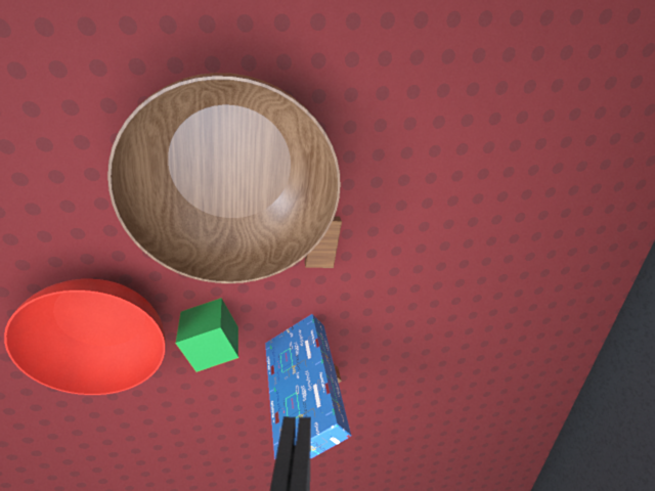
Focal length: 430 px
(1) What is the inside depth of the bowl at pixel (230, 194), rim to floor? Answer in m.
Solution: Roughly 0.058 metres
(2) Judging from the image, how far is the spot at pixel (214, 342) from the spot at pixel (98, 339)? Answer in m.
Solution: Roughly 0.133 metres
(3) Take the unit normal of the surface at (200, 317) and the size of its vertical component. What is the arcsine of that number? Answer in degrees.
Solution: Roughly 0 deg
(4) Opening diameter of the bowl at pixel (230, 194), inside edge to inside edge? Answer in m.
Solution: Roughly 0.171 metres
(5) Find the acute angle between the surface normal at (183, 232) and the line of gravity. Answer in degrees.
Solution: Roughly 51 deg
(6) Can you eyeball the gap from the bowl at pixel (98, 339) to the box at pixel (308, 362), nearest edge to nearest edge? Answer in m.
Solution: Roughly 0.111 metres
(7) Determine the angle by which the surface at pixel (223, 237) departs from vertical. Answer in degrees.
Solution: Roughly 45 deg
